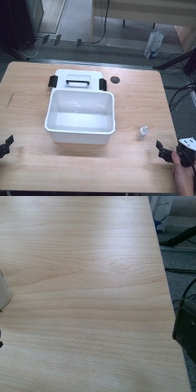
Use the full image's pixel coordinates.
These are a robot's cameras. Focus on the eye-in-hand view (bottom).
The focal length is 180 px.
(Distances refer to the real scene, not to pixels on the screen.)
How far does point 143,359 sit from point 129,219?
196mm

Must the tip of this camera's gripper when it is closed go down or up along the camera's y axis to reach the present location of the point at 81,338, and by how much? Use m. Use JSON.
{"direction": "down", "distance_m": 0.027}

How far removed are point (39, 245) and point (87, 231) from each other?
2.57 inches

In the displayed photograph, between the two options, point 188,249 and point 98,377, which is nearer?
point 98,377

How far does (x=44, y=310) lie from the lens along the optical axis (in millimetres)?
147

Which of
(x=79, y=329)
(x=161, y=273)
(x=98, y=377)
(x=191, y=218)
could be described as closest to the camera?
(x=98, y=377)

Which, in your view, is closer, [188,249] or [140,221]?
[140,221]

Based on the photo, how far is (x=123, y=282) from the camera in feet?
0.568

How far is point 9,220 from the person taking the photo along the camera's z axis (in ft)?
0.805

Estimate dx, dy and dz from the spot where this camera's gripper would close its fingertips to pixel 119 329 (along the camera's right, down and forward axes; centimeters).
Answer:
(2.4, 2.1, 2.7)

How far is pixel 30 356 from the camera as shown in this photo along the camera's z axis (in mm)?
120

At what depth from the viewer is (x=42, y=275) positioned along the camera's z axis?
6.86 inches

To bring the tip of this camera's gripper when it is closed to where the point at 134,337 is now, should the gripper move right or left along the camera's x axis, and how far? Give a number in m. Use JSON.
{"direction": "right", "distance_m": 0.034}

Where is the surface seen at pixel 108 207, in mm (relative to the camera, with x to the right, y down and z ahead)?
(15, -132, 276)

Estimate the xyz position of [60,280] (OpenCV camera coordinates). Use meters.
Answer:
(-0.037, -0.013, 0.171)

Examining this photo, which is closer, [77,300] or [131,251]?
[77,300]

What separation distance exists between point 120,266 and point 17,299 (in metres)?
0.107

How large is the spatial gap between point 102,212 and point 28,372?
9.28 inches

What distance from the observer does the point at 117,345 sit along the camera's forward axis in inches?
5.17

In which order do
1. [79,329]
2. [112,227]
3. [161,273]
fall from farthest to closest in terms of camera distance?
[112,227]
[161,273]
[79,329]

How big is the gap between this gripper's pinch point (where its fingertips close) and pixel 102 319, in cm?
3.7

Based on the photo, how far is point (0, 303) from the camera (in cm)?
14.1

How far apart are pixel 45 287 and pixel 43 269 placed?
0.027 meters

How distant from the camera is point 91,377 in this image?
0.115 meters

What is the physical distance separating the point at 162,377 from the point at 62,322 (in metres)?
0.078

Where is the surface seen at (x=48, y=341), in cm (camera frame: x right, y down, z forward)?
(-3.7, 3.6, 12.9)

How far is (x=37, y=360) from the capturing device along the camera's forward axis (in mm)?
119
